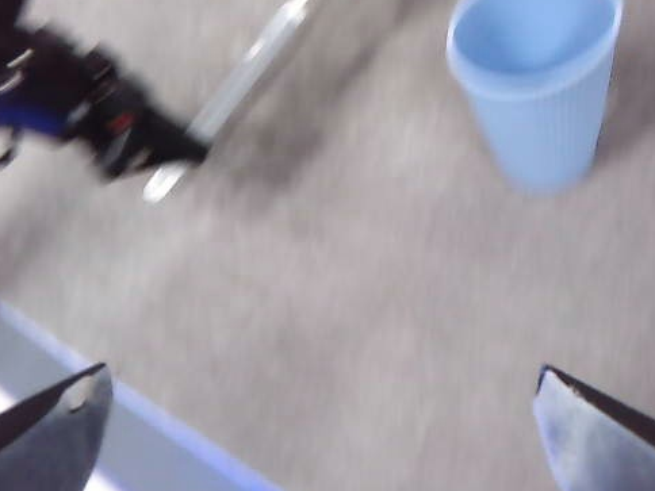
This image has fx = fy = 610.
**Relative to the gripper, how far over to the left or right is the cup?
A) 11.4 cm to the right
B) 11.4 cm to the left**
A)

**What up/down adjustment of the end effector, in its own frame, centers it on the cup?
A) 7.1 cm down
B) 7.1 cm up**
B)

